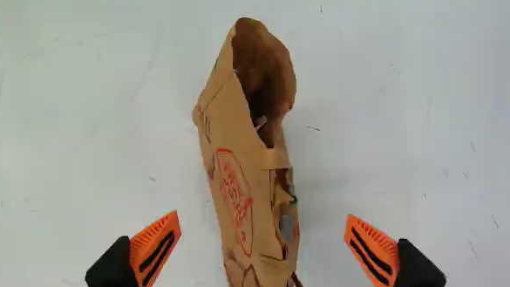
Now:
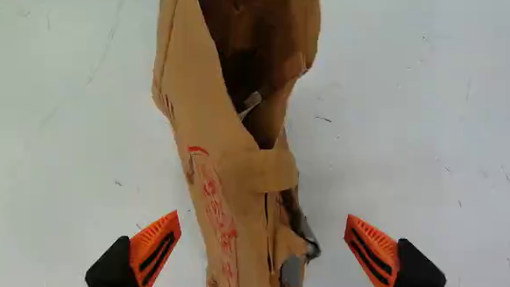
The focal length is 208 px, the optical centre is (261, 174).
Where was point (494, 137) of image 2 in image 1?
[452, 143]
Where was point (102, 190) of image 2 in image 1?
[138, 184]
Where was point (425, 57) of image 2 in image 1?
[393, 81]
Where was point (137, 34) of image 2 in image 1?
[170, 64]
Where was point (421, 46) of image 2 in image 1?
[390, 73]
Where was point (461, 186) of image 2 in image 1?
[426, 182]
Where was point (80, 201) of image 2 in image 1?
[120, 193]
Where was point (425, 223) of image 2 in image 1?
[397, 213]
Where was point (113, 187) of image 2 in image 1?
[147, 182]
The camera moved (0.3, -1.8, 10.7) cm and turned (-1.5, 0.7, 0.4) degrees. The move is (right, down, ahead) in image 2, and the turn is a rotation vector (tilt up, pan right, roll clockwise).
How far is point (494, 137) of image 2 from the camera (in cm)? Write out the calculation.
In image 1: (452, 143)
Lens distortion: too large to triangulate
Depth ≈ 37.7 cm
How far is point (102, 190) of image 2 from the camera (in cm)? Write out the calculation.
In image 1: (138, 184)
Lens distortion: small
Corrected for the turn = (138, 184) rotated by (1.5, -0.7, -0.4) degrees = (135, 179)
Shift in x = 135 - 102 = 33 px
Pixels from centre = 135 - 261 = -126 px
Depth = (focal length · move right - pixels from centre · move ahead) / shift = (208 · 0.3 - (-126) · 10.7) / 33 = (62.4 - (-1348.2)) / 33 = 1410.6 / 33 = 42.7 cm
